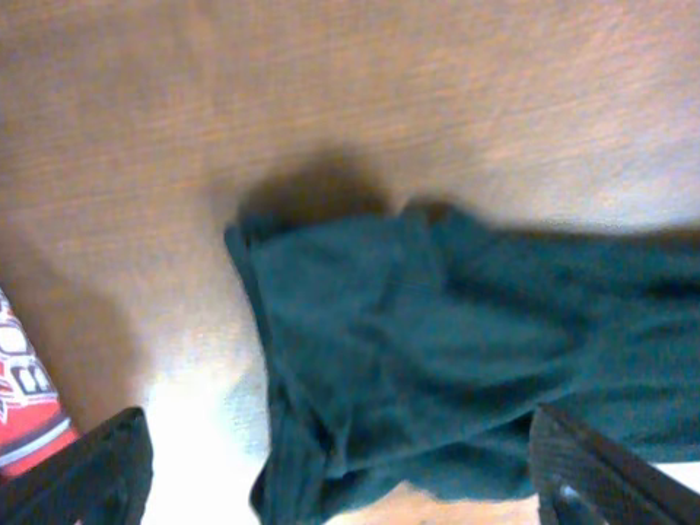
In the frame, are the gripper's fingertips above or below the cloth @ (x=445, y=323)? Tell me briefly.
In the frame, the gripper's fingertips are below the cloth @ (x=445, y=323).
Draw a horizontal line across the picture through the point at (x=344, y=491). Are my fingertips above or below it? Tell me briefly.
The fingertips appear above the point at (x=344, y=491) in the picture.
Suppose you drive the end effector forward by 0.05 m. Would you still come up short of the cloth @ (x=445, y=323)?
Yes.
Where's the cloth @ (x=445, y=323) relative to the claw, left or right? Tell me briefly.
Right!
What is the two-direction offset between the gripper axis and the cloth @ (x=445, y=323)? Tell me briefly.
You'd move 0.045 m right and 0.043 m down.
